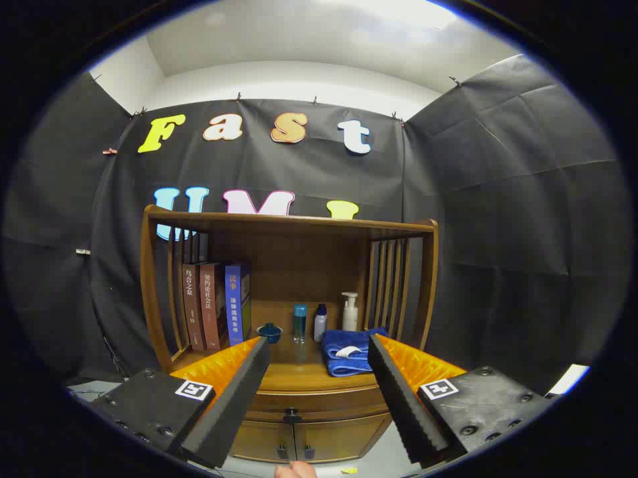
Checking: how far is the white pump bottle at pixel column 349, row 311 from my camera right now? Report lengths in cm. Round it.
Somewhere near 59 cm.
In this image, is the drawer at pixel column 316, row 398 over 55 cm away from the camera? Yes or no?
no
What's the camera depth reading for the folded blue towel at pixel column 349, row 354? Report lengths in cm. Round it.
Depth: 41 cm.
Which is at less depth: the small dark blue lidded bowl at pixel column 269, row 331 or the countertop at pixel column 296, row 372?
The countertop is closer to the camera.
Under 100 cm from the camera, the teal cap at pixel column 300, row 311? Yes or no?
yes
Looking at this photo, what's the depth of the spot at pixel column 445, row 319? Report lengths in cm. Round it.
Close to 80 cm.
